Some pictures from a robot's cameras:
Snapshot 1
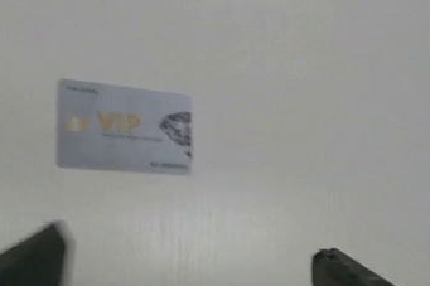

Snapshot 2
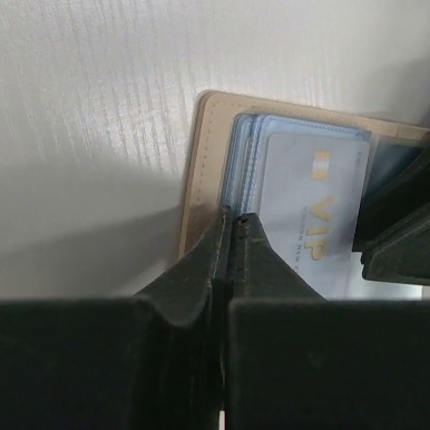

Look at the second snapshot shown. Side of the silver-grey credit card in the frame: right.
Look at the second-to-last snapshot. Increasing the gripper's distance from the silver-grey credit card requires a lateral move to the right.
